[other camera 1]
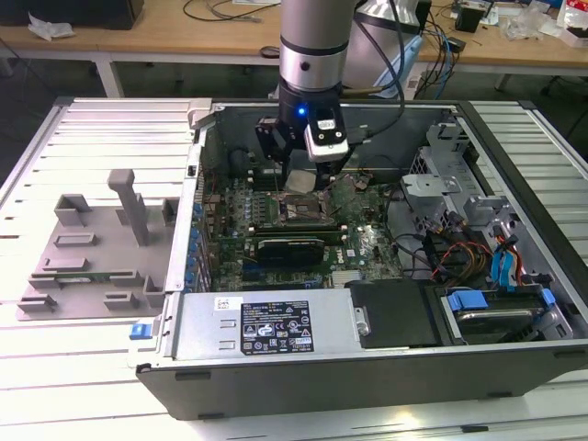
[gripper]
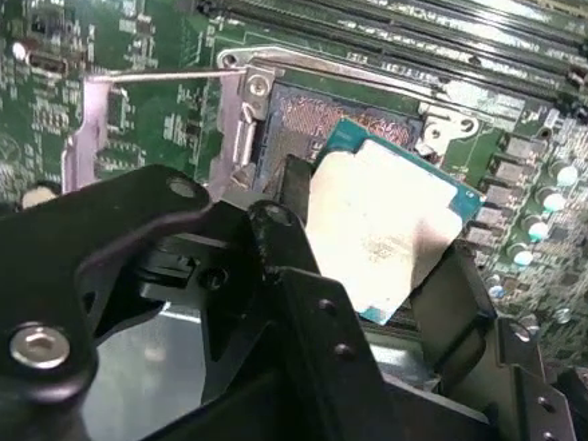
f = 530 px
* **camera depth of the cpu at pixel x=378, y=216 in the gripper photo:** 140 millimeters
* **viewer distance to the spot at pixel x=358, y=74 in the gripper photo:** 202 millimeters
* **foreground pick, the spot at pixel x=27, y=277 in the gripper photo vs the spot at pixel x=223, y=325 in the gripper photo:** The spot at pixel x=27, y=277 in the gripper photo
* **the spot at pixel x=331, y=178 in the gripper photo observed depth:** 137 millimeters
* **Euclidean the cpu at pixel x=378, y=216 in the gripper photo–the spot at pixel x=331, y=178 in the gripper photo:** 16 millimeters
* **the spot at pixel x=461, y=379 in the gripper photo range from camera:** 113 millimeters
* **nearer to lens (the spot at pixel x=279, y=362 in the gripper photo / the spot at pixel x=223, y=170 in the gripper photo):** The spot at pixel x=279, y=362 in the gripper photo
